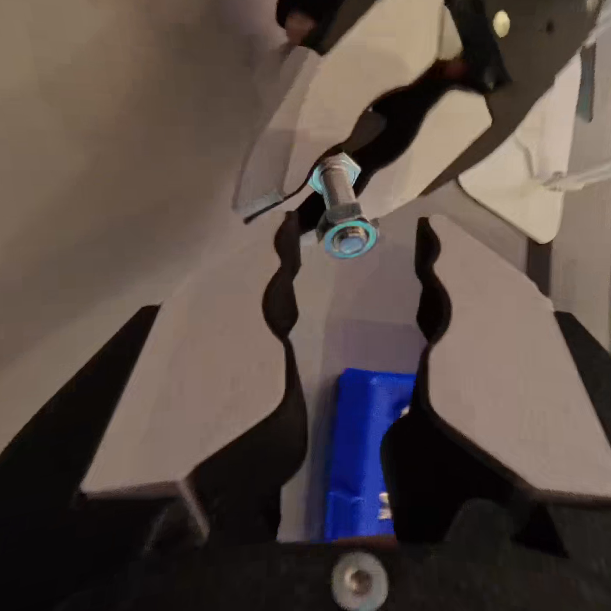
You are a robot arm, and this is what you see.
depth of the blue block seen at <360, 457>
Measure in inches.
=> 9.8
Which is closest to the camera between the nut seen at <344, 235> and the surface at <4, 35>?
=> nut seen at <344, 235>
How far would I have to move to get from the blue block seen at <360, 457> to the nut seen at <344, 235> in a straight line in inches?
=> 6.0
